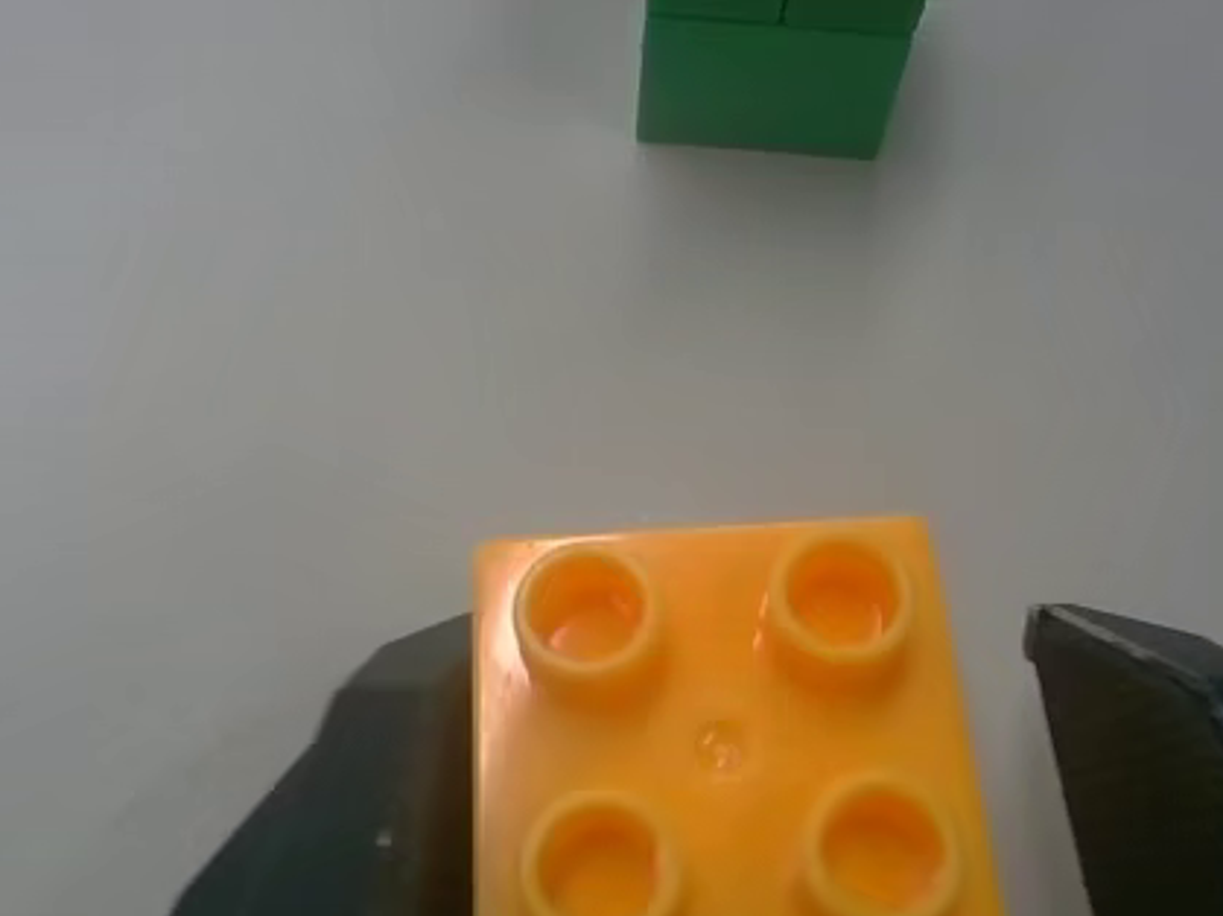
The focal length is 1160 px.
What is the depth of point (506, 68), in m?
0.15
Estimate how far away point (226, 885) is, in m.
0.07
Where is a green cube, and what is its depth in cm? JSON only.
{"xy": [722, 83], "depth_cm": 13.7}
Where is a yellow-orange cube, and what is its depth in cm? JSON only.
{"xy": [728, 827], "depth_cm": 7.6}
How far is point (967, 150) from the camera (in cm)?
14.6
